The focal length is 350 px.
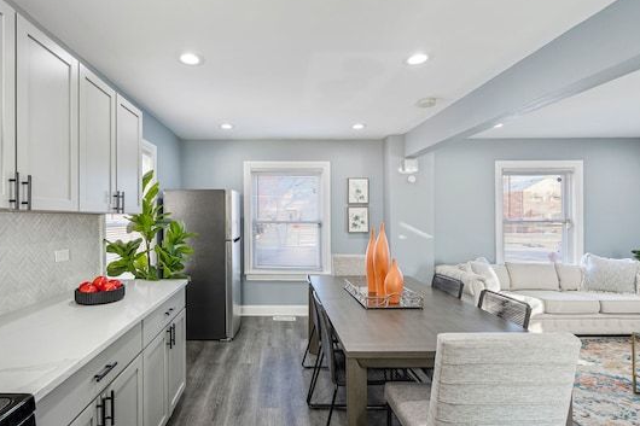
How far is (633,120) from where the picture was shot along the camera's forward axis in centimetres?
425

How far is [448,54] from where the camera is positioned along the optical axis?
2.40m

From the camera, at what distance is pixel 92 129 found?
199 cm

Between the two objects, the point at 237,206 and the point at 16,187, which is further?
the point at 237,206

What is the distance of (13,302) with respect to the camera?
70.4 inches

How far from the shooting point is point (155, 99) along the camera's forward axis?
10.5 feet

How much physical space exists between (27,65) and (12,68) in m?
0.09

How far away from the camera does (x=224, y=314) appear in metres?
3.94

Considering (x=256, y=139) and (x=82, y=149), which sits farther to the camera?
(x=256, y=139)

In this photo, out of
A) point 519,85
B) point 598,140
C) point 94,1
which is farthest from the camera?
point 598,140

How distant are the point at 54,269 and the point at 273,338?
2451 mm

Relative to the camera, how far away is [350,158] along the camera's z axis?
16.6 ft

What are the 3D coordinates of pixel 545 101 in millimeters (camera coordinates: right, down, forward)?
(1518, -749, 2423)

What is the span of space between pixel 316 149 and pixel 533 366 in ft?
13.5

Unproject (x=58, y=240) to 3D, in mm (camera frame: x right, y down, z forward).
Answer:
(-1668, 177, 2176)

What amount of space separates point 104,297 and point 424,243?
12.8 feet

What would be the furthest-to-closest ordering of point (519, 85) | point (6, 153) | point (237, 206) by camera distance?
1. point (237, 206)
2. point (519, 85)
3. point (6, 153)

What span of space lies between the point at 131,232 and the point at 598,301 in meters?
5.01

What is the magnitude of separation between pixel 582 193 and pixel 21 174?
245 inches

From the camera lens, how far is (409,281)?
333 cm

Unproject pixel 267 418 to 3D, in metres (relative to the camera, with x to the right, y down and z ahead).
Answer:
(-0.37, 1.44, 2.41)

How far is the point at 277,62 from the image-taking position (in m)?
2.47

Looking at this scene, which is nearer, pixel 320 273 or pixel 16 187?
pixel 16 187
